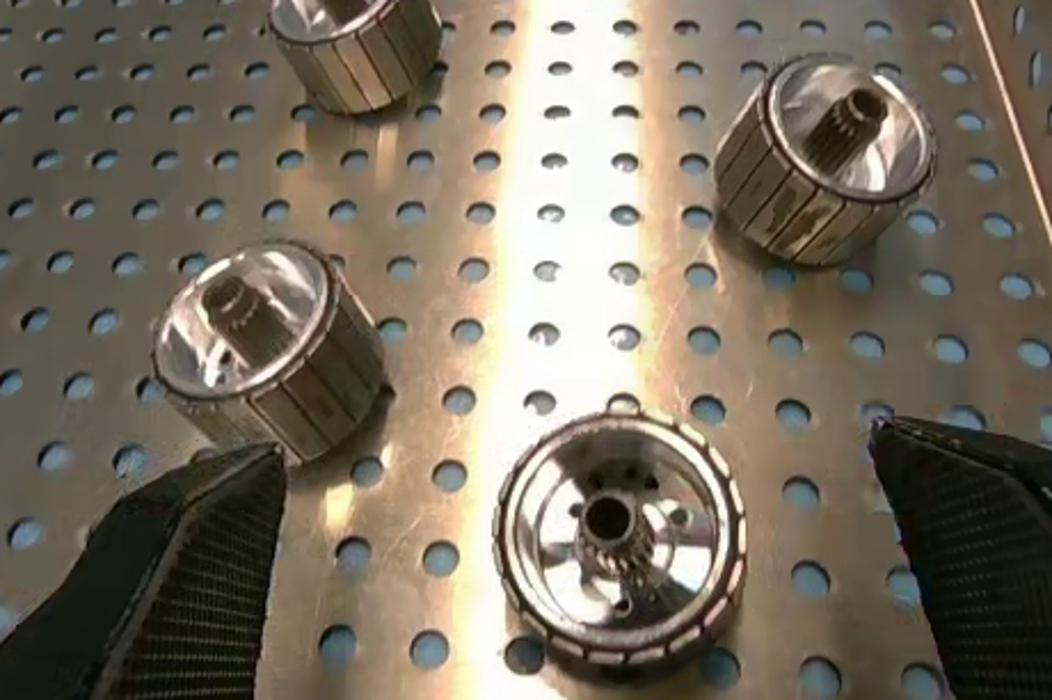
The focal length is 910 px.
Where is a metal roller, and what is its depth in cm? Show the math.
Location: (266, 353)
Edge pixels: (210, 269), (329, 448)
Size in the image = √((329 − 210)² + (448 − 269)²) = 215 px
Physical size ≈ 3.6 cm
Distance = focal length × physical size ÷ size in the image = 910 × 3.6 ÷ 215 = 15.2 cm
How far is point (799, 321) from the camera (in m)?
0.17
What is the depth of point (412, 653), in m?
0.14
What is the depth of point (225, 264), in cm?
15.5
